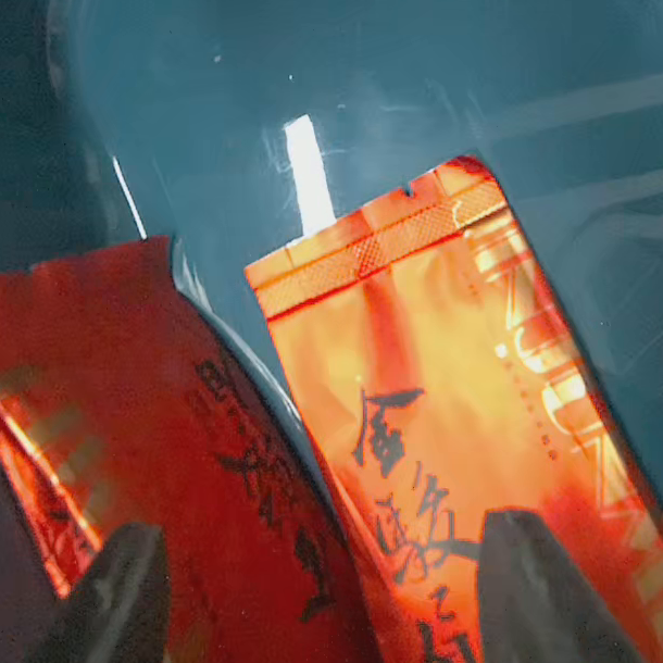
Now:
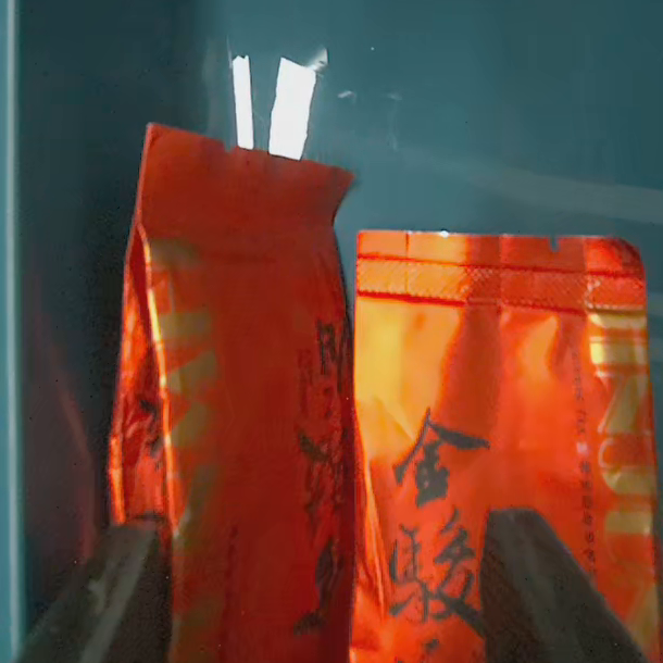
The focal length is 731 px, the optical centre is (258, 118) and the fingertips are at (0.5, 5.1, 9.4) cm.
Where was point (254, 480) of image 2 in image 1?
[187, 513]
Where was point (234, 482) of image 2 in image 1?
[168, 523]
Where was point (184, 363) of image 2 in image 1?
[68, 456]
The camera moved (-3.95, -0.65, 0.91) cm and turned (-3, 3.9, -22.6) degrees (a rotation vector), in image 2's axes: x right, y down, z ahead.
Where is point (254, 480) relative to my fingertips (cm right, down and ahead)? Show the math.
Match in image 1: (187, 513)
Lens distortion: small
With the camera's turn undone = (187, 513) rotated by (3, -3.9, 22.6) degrees = (2, 405)
Disparity in x = 2 − 254 = -252 px
Pixels from centre = 2 − 258 = -256 px
Depth = (focal length × move right − pixels from centre × move ahead) / disparity = (731 × (-3.95) − (-256) × 0.91) / (-252) = (-2887.45 − (-232.96)) / (-252) = -2654.49 / (-252) = 10.5 cm
Right of the camera ≈ -0.1 cm
Down from the camera ≈ 4.9 cm
From the fingertips = (right, down, depth) − fingertips = (-0.1, 4.9, 10.5) − (0.5, 5.1, 9.4) = (-0.6, -0.2, 1.1) cm
Is that point where the fingertips would close? maybe
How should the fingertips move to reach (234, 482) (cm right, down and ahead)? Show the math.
Match in image 1: (168, 523)
Lens distortion: small
With the camera's turn undone = (168, 523) rotated by (3, -3.9, 22.6) degrees = (-20, 408)
Disparity in x = -20 − 234 = -254 px
Pixels from centre = -20 − 258 = -278 px
Depth = (focal length × move right − pixels from centre × move ahead) / disparity = (731 × (-3.95) − (-278) × 0.91) / (-254) = (-2887.45 − (-252.98)) / (-254) = -2634.47 / (-254) = 10.4 cm
Right of the camera ≈ -0.4 cm
Down from the camera ≈ 4.8 cm
From the fingertips = (right, down, depth) − fingertips = (-0.4, 4.8, 10.4) − (0.5, 5.1, 9.4) = (-0.9, -0.3, 1.0) cm
Is that point where the fingertips would close? maybe
